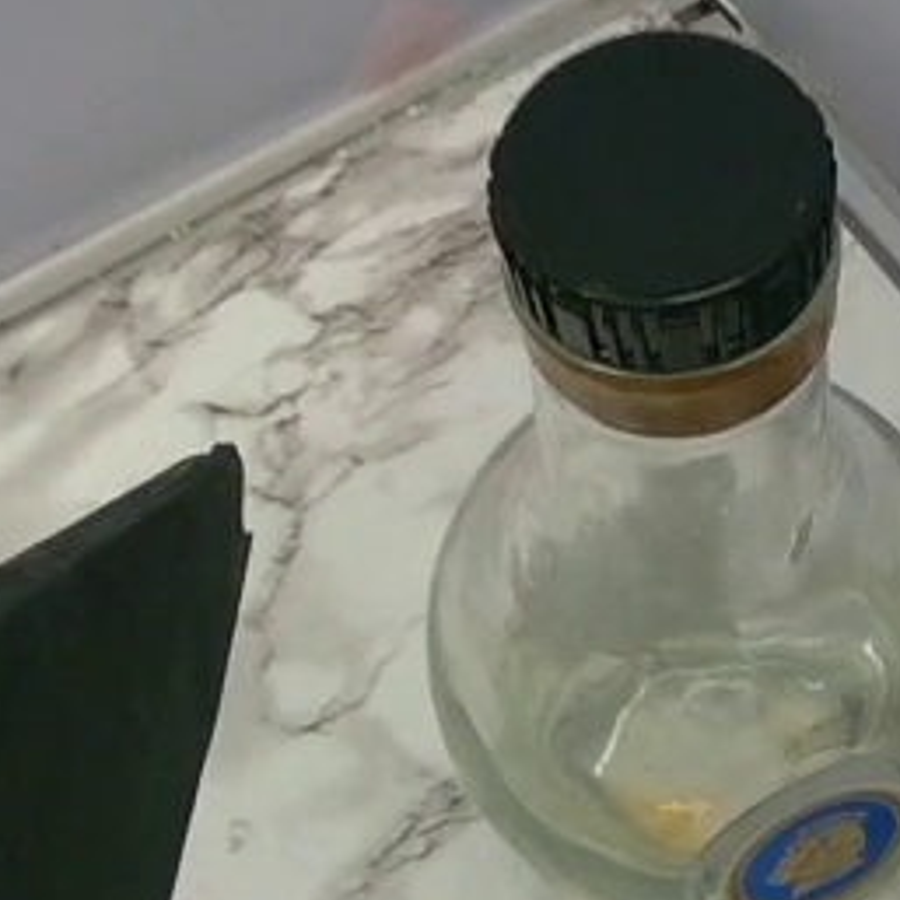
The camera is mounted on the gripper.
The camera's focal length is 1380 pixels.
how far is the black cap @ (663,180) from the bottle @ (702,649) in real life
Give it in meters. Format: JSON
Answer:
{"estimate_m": 0.08}
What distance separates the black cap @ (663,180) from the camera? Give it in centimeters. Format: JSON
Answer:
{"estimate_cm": 11}
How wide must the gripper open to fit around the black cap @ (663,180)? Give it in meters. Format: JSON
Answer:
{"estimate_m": 0.03}
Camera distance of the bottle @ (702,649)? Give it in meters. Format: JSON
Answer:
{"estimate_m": 0.17}
